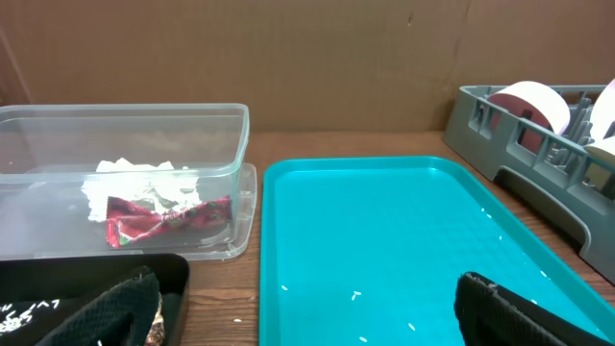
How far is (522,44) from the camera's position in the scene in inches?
22.31

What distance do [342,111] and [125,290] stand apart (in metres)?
0.56

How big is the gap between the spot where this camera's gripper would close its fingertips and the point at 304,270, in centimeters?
22.5

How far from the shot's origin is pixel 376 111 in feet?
2.02

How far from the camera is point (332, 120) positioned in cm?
61.7

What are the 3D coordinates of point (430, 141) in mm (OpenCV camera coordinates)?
(232, -62, 598)

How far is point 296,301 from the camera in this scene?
280 millimetres

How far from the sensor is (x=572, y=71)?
0.60 m

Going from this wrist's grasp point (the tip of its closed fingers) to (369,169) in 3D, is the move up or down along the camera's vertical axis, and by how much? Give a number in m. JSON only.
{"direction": "up", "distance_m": 0.041}

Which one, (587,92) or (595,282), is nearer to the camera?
(595,282)

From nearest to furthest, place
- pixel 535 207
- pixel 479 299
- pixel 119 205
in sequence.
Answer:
pixel 479 299
pixel 119 205
pixel 535 207

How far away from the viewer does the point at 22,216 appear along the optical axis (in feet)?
0.96

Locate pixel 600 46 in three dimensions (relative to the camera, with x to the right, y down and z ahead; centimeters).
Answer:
(54.5, -23.9, 58.0)

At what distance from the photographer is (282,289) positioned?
0.29 metres

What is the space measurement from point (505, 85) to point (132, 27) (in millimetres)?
686

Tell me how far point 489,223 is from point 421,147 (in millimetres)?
219

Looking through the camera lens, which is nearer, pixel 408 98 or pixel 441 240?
pixel 441 240

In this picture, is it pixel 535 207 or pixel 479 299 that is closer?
pixel 479 299

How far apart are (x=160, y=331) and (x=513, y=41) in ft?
2.26

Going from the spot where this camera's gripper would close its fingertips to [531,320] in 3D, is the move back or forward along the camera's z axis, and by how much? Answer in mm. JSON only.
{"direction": "back", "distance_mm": 30}

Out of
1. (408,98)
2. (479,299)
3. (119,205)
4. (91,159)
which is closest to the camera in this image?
(479,299)

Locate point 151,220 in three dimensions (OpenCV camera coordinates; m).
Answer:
(-0.157, 0.046, 0.310)

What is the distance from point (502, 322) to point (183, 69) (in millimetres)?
587

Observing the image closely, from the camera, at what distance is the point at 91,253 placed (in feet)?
1.03

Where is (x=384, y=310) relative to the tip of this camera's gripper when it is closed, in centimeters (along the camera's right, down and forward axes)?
(6.8, 8.6, 17.8)

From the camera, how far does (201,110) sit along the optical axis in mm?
415

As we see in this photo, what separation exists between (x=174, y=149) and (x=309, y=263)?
26.4 cm
